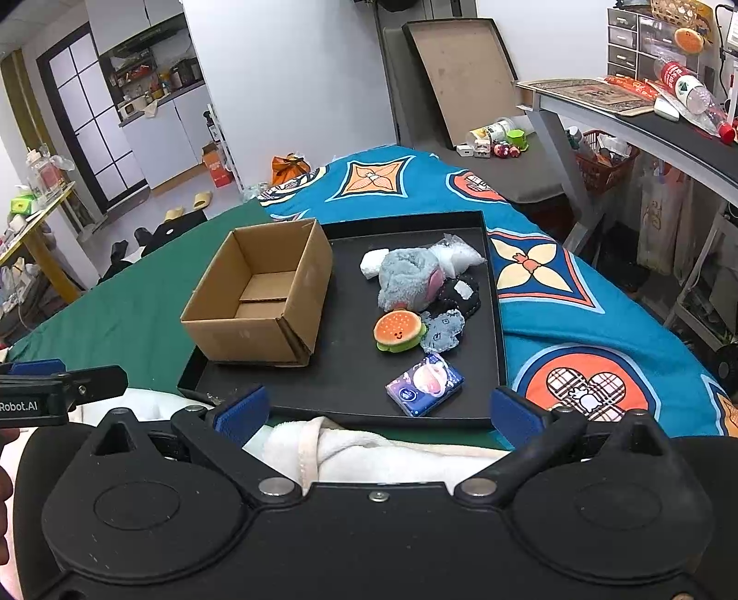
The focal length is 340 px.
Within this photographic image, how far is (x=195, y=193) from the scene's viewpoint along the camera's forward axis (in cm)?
216.3

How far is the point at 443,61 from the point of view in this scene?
2.648 ft

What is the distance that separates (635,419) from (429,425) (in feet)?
0.916

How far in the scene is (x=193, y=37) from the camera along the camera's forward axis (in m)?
1.044

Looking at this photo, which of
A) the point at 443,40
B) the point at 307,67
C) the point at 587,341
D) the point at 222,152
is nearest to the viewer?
the point at 587,341

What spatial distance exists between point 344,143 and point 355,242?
139.3 cm

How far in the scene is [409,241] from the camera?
0.552 metres

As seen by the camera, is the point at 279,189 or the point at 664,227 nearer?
the point at 664,227

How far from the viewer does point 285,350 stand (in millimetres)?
384

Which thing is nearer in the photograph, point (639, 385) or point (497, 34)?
point (639, 385)

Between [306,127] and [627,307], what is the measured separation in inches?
65.89

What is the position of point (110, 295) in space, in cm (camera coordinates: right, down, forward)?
(-67.3, -2.1, 67.0)

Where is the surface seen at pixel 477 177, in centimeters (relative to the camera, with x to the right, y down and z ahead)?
(21.3, -27.4, 68.8)

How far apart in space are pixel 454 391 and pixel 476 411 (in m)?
0.033

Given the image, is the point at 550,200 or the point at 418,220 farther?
the point at 550,200

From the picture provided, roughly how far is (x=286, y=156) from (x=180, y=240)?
3.496 ft

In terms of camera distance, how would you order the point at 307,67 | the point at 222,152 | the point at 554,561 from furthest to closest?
the point at 222,152 → the point at 307,67 → the point at 554,561

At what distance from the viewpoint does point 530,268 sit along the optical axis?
18.33 inches

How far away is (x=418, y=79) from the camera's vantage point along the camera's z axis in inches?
32.06

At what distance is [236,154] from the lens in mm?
1538

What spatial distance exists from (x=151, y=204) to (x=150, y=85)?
1120 mm

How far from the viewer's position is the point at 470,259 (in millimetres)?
461

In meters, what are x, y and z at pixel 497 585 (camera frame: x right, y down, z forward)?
(0.016, 0.038, 0.033)
